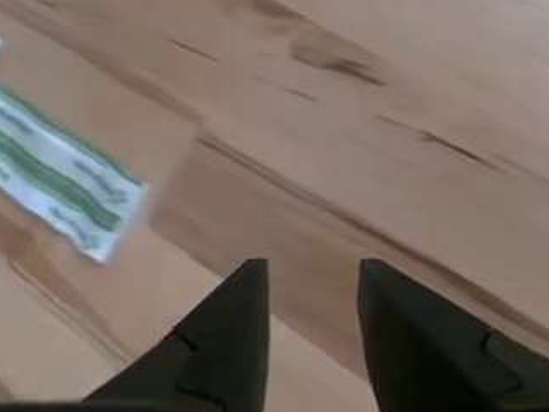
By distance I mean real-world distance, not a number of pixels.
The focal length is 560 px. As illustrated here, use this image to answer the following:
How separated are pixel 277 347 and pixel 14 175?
12.0 cm

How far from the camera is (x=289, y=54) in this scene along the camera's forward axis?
0.178m

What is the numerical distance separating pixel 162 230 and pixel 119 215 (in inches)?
0.71

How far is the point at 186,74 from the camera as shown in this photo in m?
0.189

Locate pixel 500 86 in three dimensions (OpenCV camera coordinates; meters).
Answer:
(0.065, -0.034, 0.159)

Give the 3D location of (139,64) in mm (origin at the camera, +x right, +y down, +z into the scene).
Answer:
(-48, -50, 194)

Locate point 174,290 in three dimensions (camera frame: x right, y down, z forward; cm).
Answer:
(-3.5, 2.9, 19.4)

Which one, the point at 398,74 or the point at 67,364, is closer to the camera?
the point at 398,74

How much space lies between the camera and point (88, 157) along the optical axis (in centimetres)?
20.2

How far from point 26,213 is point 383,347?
0.166 m

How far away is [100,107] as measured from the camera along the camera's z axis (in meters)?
0.200

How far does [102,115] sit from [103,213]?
3.5 centimetres

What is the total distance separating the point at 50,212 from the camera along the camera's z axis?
0.207 m

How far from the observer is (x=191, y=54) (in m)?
0.188

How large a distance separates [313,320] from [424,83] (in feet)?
0.265

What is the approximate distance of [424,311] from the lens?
0.081 metres

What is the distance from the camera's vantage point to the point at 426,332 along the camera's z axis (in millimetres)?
74

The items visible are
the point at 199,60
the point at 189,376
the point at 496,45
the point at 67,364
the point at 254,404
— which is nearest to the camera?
the point at 189,376

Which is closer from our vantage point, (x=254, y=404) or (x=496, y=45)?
(x=254, y=404)

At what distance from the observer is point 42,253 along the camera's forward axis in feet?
0.689

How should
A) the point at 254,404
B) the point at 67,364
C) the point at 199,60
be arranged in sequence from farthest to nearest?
the point at 67,364 > the point at 199,60 > the point at 254,404

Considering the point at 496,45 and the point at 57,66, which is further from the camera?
the point at 57,66

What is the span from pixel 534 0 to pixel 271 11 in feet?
0.256
